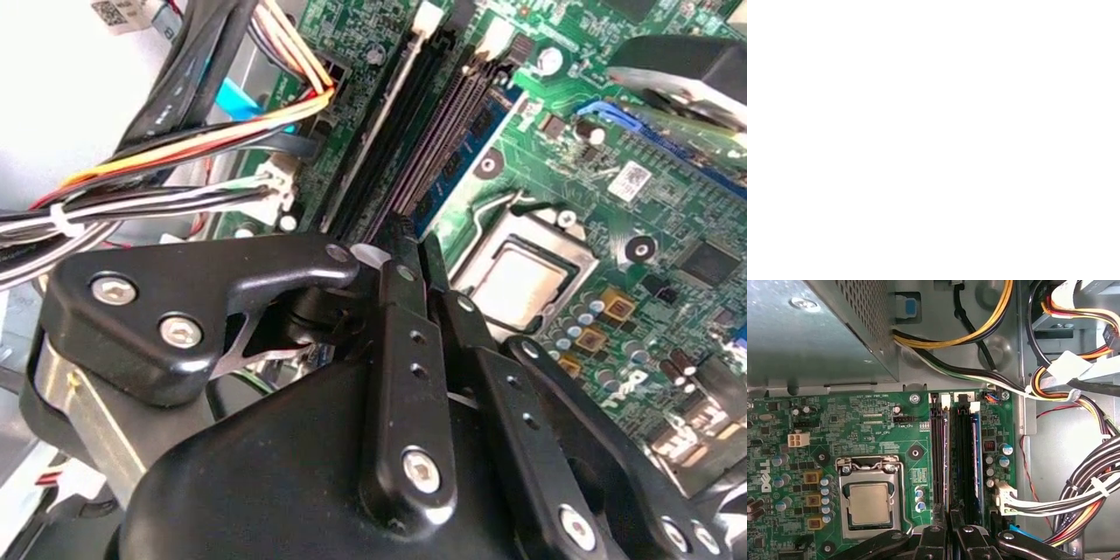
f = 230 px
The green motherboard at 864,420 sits 7 in from the camera.
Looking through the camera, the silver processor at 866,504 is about 7 in away.
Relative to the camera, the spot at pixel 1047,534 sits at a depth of 8 in.
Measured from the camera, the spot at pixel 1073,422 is 8 in away.
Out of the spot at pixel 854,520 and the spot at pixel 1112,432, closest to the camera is the spot at pixel 1112,432.
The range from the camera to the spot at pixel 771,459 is 7 in.
